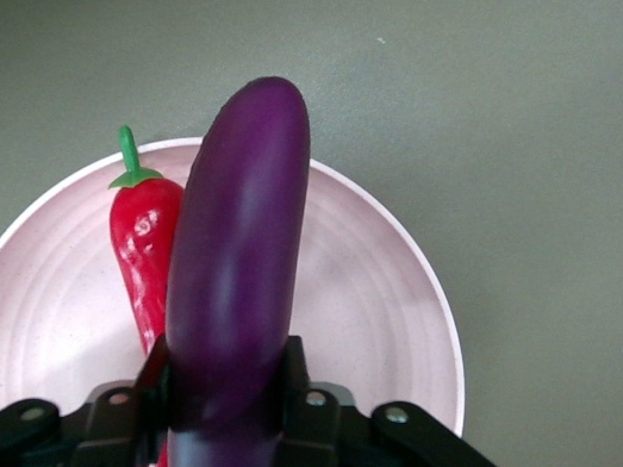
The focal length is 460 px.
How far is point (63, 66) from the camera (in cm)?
20.1
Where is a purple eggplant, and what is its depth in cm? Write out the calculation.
Position in the image: (242, 213)
Edges: (171, 265), (293, 280)
Apparent size = √((293 - 171)² + (280 - 265)²) = 123 px
True size ≈ 3.5 cm
Depth = focal length · true size / apparent size = 460 · 3.5 / 123 = 13.1 cm
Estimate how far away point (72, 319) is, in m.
0.192
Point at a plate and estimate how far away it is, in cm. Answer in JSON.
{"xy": [45, 329], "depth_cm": 19.0}
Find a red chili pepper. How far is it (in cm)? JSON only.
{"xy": [147, 204], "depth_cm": 16.8}
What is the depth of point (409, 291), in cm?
18.5
